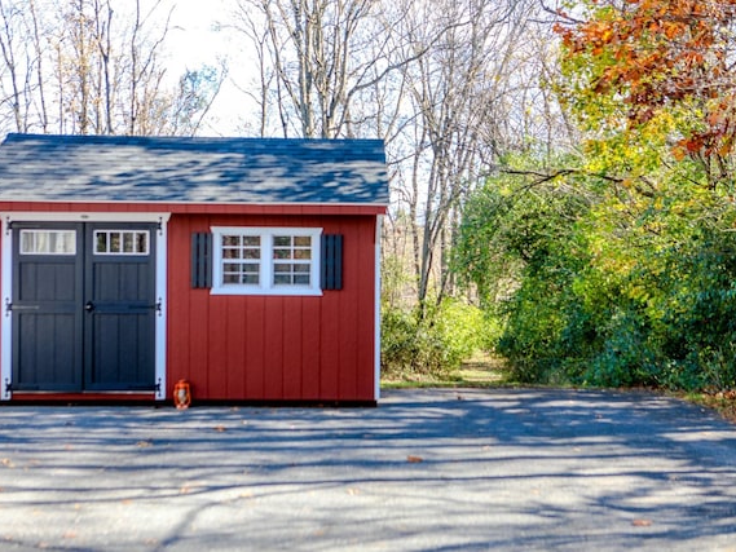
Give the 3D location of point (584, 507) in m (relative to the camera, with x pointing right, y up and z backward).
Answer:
(1.37, -1.47, -5.59)

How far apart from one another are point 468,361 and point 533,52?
7801mm

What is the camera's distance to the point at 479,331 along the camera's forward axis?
68.3 ft

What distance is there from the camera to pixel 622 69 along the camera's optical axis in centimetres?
929

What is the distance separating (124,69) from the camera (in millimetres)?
25365

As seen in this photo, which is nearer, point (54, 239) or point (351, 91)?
point (54, 239)

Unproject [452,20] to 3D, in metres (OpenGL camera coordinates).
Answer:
(2.05, 6.26, -21.51)

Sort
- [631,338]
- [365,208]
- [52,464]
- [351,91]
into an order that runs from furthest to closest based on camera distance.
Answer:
[351,91] > [631,338] > [365,208] > [52,464]

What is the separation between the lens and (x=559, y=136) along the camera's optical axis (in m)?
21.9

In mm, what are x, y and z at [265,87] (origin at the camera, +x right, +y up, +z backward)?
(-2896, 5353, -24927)

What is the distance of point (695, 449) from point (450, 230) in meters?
19.3

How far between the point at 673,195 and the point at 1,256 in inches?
347

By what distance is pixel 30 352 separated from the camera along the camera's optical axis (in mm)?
10041

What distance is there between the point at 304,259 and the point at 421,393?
2787mm

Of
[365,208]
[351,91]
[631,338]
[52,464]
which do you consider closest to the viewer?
[52,464]

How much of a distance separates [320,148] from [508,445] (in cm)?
528

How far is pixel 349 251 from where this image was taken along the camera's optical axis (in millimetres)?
10062

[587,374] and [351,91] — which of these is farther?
[351,91]

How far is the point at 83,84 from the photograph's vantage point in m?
24.0

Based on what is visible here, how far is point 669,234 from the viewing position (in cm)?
1189

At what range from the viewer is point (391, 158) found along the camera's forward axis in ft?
81.9

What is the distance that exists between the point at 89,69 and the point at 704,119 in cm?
1830

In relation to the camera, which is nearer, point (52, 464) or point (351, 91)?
point (52, 464)
